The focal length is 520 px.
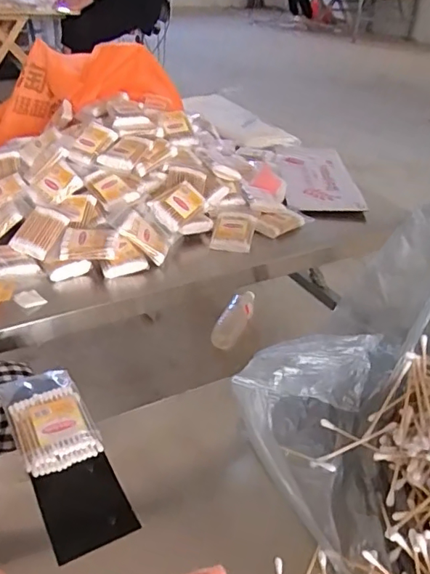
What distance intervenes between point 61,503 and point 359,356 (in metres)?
0.253

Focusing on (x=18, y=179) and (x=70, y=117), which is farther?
(x=70, y=117)

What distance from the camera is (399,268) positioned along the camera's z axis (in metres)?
0.507

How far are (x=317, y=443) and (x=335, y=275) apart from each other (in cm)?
67.8

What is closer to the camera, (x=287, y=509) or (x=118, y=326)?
(x=287, y=509)

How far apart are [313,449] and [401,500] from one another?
0.081 meters

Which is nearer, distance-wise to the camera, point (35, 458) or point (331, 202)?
point (35, 458)

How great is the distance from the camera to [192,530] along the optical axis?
0.386 meters

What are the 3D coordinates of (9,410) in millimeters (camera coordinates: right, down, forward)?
(-178, 107, 430)

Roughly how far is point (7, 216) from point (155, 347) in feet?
2.091

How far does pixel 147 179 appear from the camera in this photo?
32.18 inches

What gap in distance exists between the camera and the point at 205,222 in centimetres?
76.4

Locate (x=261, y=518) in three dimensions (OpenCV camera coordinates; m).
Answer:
(0.035, 0.176, 0.383)

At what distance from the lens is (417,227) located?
490 millimetres

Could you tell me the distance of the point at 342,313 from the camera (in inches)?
21.59

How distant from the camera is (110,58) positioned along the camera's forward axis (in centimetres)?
93.8

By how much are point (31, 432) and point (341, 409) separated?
25.3 cm

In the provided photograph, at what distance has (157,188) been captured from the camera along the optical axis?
0.795 meters

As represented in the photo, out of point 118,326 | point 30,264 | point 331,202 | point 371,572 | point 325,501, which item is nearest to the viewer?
point 371,572

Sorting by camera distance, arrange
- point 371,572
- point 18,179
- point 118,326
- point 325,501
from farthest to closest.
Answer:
1. point 118,326
2. point 18,179
3. point 325,501
4. point 371,572

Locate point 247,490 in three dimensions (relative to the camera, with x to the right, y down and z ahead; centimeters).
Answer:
(2.5, 16.2, 40.3)

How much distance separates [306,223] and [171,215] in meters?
0.229

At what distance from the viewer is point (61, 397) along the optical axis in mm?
444
